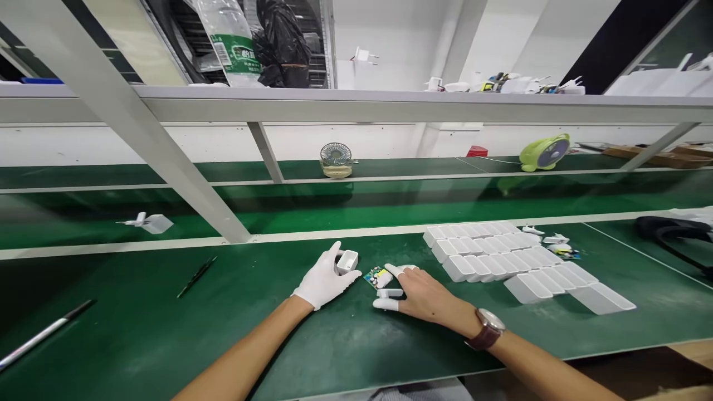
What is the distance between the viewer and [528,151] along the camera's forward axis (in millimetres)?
1054

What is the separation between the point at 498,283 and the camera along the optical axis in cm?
41.4

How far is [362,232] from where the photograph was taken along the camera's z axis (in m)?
0.460

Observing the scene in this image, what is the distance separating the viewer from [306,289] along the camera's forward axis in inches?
13.26

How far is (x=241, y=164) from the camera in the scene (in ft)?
4.780

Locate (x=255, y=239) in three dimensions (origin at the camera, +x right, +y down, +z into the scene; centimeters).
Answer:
(-31.1, 14.8, 52.3)

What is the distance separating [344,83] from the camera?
1.953m

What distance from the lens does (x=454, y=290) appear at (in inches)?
15.69

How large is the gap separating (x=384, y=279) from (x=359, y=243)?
0.152 m

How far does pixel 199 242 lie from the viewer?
521 millimetres

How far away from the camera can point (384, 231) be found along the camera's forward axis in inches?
18.45

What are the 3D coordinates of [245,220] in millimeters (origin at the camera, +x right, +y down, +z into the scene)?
(-400, 88, 612)

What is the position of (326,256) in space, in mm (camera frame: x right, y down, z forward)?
(-73, 159, 385)

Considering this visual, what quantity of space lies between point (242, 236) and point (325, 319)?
362 mm

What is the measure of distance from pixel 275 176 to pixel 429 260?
786 millimetres
